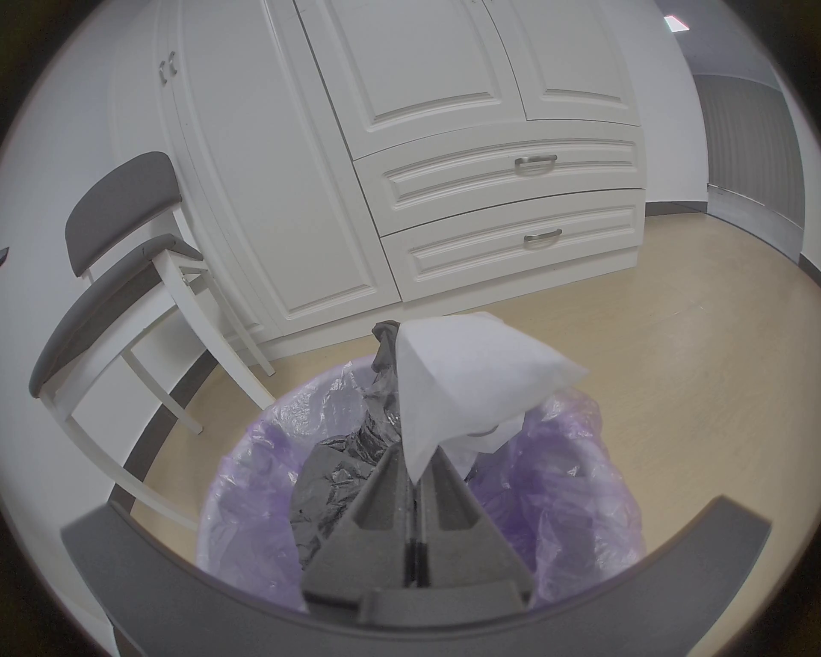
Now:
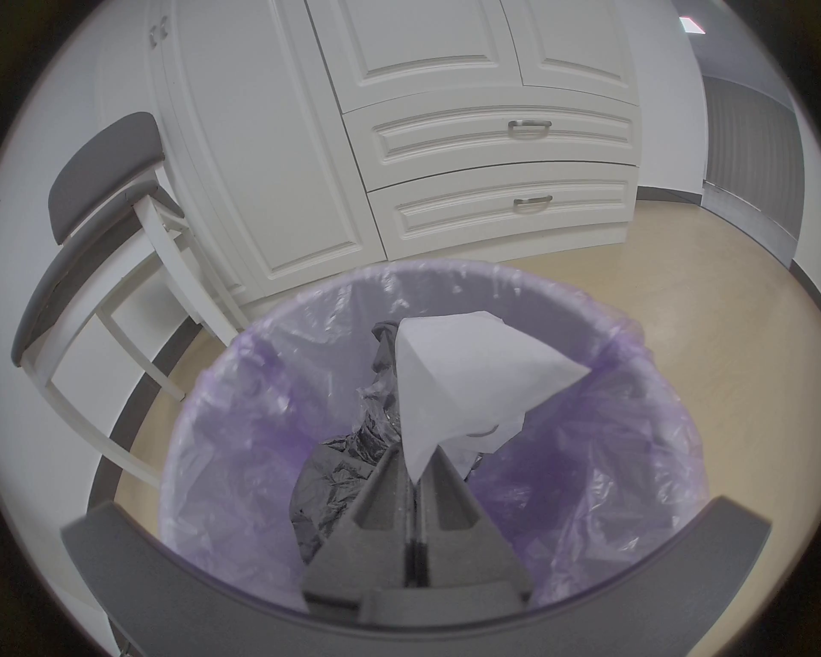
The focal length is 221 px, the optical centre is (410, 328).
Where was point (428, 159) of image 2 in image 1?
[438, 202]
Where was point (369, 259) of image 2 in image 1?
[384, 301]
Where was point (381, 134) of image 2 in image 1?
[391, 180]
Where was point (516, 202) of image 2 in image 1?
[526, 238]
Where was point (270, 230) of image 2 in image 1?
[287, 273]
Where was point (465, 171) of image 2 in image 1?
[475, 212]
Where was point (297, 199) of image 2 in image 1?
[313, 244]
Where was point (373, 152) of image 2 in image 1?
[385, 198]
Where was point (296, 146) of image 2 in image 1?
[310, 193]
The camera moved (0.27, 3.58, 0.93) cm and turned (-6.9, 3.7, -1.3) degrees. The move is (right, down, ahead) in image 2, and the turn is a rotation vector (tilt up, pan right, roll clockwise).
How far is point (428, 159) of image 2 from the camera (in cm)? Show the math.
Same point in image 1: (438, 202)
Lens distortion: too large to triangulate
Estimated depth ≈ 40.8 cm
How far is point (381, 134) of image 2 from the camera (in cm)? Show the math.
Same point in image 1: (391, 180)
Lens distortion: too large to triangulate
Estimated depth ≈ 36.8 cm
